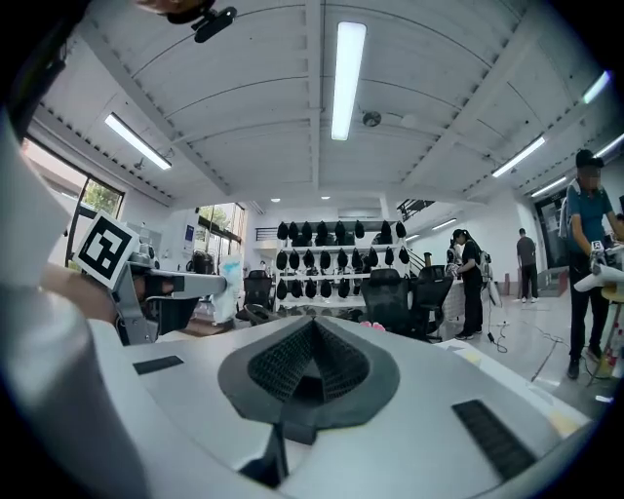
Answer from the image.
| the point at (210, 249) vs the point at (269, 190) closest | The point at (269, 190) |
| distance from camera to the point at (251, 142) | 1.9 m |
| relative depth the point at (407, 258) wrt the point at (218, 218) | -3.4 m |
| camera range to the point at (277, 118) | 1.5 m |
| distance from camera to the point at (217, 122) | 1.4 m |
